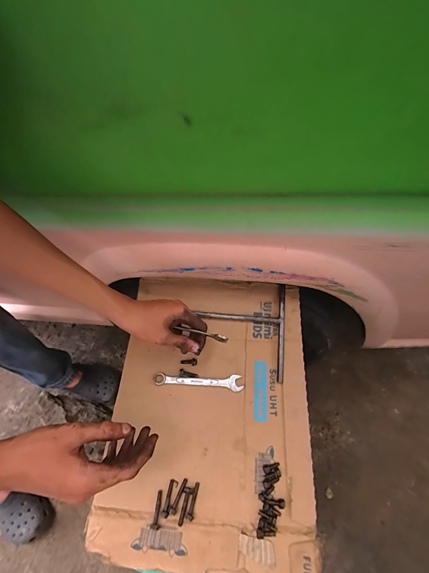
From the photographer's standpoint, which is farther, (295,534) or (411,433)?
(411,433)

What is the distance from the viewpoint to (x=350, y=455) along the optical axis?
77.6cm

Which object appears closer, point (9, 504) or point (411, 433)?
point (9, 504)

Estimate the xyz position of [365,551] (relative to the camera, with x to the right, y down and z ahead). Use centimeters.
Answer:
(36.5, 63.8, 67.6)

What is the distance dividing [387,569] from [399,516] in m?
0.113

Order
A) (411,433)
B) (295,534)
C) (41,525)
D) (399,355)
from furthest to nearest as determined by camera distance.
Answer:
(399,355)
(411,433)
(41,525)
(295,534)

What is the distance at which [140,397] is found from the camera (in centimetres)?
43.9

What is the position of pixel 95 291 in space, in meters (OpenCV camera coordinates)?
(-0.157, 0.006, 0.369)

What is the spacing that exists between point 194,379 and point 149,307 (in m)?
0.142

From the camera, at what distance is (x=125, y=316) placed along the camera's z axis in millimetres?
374

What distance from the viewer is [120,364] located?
37.30 inches

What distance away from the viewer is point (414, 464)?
0.746m

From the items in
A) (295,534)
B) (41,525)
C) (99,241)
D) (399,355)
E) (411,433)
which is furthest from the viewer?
(399,355)

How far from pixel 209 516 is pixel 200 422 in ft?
0.361

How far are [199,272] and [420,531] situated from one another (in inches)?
33.50

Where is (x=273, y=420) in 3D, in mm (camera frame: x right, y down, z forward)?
(86, 197, 411)

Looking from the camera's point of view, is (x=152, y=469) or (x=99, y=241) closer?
(x=152, y=469)

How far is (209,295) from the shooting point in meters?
0.496

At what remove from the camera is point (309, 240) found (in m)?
0.372

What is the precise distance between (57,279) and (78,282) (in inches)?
1.01

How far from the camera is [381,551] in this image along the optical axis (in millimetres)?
675

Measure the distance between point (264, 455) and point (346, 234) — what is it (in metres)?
0.319

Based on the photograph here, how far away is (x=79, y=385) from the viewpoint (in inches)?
34.05
